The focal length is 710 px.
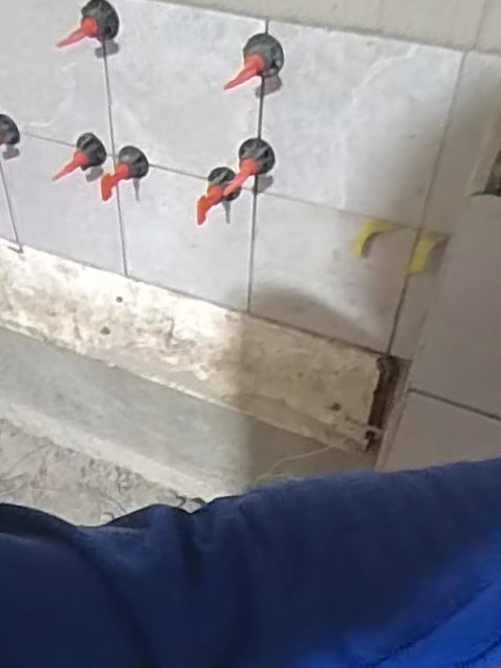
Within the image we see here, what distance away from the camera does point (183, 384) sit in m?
0.89

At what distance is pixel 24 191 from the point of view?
0.79 meters

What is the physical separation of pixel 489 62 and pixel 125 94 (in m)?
0.32

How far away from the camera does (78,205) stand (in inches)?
30.37

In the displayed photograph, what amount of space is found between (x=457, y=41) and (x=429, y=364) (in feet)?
0.80

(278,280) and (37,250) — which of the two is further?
(37,250)

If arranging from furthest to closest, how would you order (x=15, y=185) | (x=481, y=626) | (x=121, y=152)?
(x=15, y=185) → (x=121, y=152) → (x=481, y=626)

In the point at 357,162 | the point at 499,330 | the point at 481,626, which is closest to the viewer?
the point at 481,626

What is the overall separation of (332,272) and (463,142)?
18.1cm

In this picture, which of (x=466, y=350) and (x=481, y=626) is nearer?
(x=481, y=626)

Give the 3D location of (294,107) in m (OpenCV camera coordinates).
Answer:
(0.035, -0.185, 0.607)

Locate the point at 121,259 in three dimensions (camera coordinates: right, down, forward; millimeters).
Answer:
(-145, -83, 798)

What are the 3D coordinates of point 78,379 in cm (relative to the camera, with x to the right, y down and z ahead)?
(-25.2, 6.6, 102.0)

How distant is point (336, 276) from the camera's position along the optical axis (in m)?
0.70

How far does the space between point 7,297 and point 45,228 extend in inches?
6.34

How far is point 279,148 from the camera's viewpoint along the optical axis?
63.3 centimetres

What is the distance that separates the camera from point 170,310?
81.6cm

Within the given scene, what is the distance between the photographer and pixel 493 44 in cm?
53.4

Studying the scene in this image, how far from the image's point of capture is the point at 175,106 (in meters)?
0.65

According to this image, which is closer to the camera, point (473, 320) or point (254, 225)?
point (473, 320)

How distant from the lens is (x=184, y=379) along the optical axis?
87.9 cm

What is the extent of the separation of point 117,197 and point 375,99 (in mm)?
290

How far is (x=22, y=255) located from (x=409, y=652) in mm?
712
